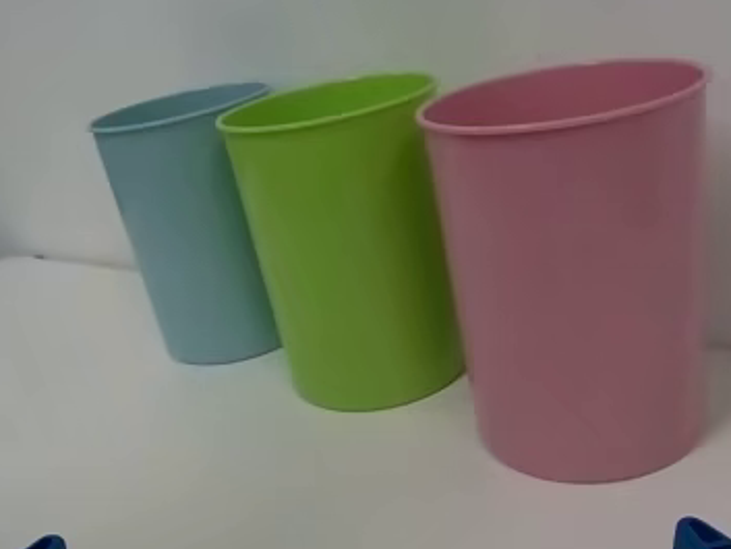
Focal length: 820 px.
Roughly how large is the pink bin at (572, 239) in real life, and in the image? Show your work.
True size ≈ 26.5 cm
Opposite edges: (563, 67), (563, 479)
Apparent size = 479 - 67 = 412 px
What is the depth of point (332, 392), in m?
0.62
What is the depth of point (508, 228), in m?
0.43
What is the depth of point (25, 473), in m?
0.62
